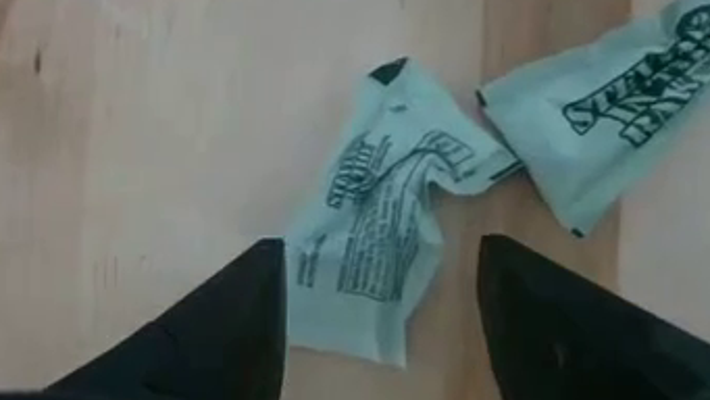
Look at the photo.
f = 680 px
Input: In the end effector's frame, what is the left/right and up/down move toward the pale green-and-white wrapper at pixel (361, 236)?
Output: 0.5 cm left, then 0.6 cm up.
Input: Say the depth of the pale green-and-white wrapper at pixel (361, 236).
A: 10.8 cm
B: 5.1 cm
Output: A
